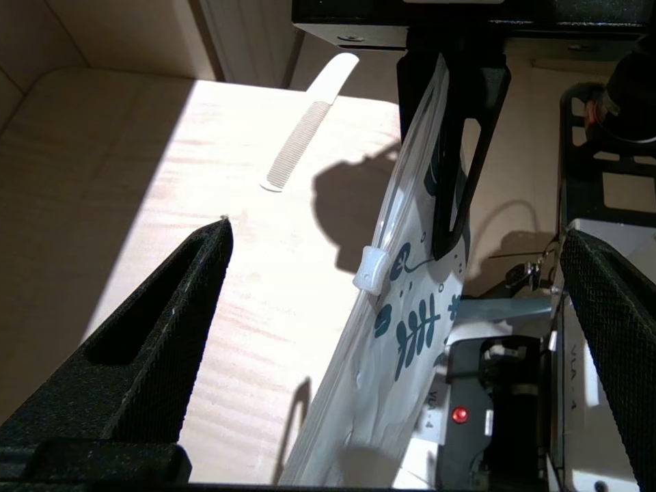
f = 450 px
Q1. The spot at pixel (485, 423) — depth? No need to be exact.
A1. around 75 cm

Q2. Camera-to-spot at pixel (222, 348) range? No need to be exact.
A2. around 31 cm

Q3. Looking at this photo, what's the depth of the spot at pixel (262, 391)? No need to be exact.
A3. around 29 cm

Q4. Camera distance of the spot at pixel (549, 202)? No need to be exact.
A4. around 121 cm

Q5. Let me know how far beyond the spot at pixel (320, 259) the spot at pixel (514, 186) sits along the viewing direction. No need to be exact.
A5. around 91 cm

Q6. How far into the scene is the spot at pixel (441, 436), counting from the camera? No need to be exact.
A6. around 74 cm

